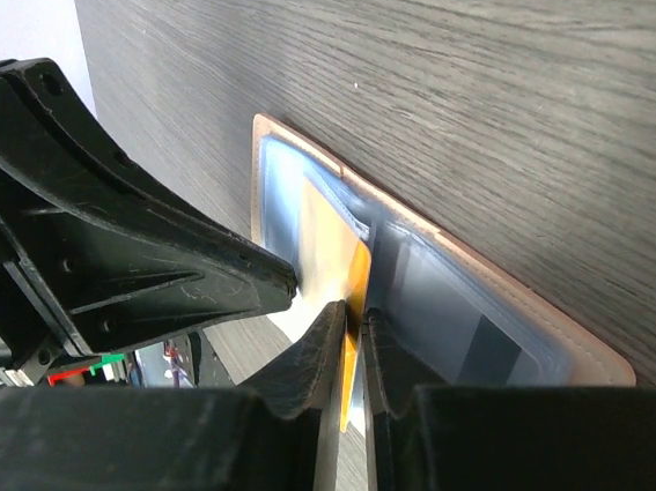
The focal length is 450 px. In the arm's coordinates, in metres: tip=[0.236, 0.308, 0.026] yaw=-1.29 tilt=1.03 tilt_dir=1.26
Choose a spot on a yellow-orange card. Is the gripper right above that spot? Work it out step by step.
Yellow-orange card: pixel (336, 254)
Where the gripper would land: (354, 313)
Offset right in the image ≈ -0.016 m
Offset up in the image ≈ 0.015 m
Image right, in the arm's axes = (cos(yaw), sin(yaw)) = (cos(-1.29), sin(-1.29)) = (0.277, -0.961)
Image up, in the arm's axes = (-sin(yaw), cos(yaw)) = (0.961, 0.277)
Move = offset right × image right + offset up × image up = -0.016 × (0.277, -0.961) + 0.015 × (0.961, 0.277) = (0.010, 0.020) m
Goal = tip + move = (0.236, 0.308) + (0.010, 0.020) = (0.246, 0.328) m
Length of the move = √(0.010² + 0.020²) = 0.022 m
Lined up (within 0.02 m)? 0.022 ≥ 0.02, so no
